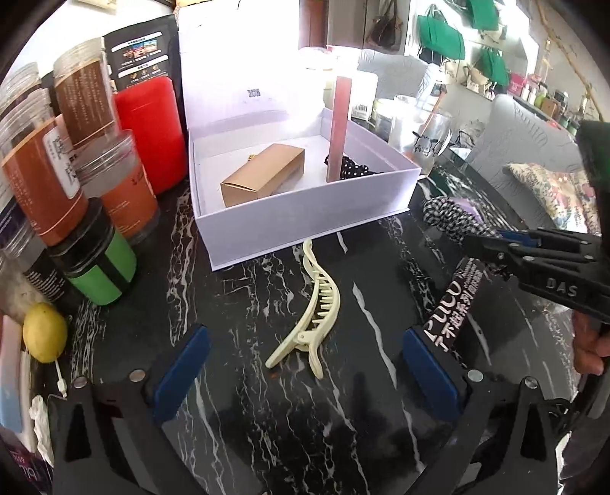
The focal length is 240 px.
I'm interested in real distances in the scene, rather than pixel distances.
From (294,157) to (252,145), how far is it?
0.14m

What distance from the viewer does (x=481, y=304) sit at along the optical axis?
0.579 feet

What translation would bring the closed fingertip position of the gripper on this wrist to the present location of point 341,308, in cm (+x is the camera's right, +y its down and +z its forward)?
(2.9, 0.5, 4.6)

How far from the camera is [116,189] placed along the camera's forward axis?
16.0 cm

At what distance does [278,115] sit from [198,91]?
0.14 metres

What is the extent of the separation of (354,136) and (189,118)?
0.800 ft

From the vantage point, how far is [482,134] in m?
0.45

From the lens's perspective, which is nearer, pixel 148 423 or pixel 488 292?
pixel 148 423

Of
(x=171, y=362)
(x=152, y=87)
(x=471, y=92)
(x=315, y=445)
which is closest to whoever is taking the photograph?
(x=171, y=362)

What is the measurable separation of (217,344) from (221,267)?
0.07 meters

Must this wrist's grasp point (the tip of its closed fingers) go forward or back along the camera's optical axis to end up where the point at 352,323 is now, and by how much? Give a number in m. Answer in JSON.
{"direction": "forward", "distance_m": 0.038}

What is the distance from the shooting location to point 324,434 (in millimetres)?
118

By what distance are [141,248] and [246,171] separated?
0.458 ft

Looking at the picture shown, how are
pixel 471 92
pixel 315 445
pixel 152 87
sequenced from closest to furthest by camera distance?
pixel 315 445 → pixel 152 87 → pixel 471 92

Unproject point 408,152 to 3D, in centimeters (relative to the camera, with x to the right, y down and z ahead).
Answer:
(14.0, -14.1, 26.7)

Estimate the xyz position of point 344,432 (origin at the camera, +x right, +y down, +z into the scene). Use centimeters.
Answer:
(2.6, 11.2, 11.8)

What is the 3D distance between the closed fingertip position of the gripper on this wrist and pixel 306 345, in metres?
0.03

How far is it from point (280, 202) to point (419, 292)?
5.49 inches

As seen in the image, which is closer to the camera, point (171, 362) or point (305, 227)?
point (171, 362)

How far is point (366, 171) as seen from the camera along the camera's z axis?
257 mm

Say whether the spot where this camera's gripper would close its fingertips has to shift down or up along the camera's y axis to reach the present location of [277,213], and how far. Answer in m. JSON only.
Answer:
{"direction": "up", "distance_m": 0.069}

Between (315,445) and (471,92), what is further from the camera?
(471,92)

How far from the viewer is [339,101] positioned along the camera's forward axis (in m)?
0.19

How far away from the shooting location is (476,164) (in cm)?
48.0

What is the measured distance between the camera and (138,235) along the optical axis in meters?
0.21

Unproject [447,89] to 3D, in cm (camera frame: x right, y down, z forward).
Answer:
(133.9, -157.1, 143.7)

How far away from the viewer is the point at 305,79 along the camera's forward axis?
0.33 metres
